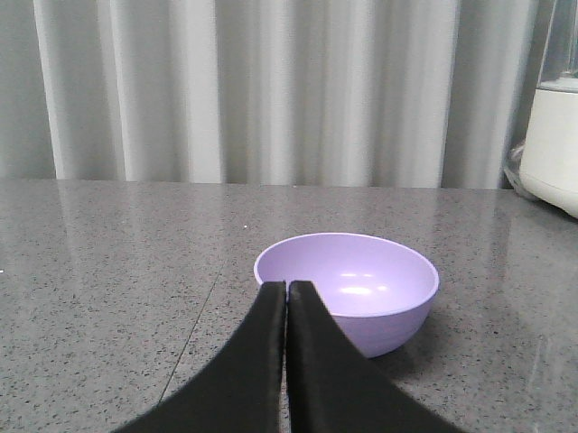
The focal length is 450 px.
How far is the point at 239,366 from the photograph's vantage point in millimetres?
77

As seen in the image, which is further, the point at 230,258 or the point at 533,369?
the point at 230,258

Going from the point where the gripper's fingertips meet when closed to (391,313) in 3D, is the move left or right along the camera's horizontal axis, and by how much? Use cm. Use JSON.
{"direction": "right", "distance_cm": 6.2}

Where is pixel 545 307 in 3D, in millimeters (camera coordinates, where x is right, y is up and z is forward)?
(220, -90, 390)

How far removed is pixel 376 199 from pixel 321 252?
1.028 ft

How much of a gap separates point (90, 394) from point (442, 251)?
1.213ft

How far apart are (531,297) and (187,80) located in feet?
1.93

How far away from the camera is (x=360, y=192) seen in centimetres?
71.4

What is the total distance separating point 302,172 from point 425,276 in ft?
1.52

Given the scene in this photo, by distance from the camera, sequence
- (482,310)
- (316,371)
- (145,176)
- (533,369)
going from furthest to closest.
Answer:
(145,176) > (482,310) > (533,369) > (316,371)

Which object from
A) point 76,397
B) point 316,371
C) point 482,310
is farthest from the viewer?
point 482,310

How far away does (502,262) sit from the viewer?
18.68 inches

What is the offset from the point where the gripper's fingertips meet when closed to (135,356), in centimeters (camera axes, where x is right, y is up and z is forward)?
(-10.9, -8.0, 20.2)

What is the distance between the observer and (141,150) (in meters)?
0.77

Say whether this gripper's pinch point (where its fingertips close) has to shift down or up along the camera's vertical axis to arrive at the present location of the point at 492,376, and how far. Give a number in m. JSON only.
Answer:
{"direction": "down", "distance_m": 0.087}

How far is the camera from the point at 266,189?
72.8 centimetres

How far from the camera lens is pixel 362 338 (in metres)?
0.28

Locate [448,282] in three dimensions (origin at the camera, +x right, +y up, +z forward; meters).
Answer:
(0.152, -0.077, 0.429)

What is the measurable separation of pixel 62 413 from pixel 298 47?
59.2cm

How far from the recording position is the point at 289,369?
10.0cm

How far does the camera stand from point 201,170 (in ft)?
2.56

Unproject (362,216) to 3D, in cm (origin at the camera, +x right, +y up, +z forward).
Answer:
(10.0, -1.8, 60.8)

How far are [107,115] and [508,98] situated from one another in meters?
0.67

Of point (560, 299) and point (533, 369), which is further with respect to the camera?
point (560, 299)

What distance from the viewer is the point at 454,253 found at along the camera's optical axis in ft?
1.63

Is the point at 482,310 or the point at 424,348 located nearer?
the point at 424,348

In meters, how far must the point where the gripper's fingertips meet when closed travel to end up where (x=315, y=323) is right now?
0.03
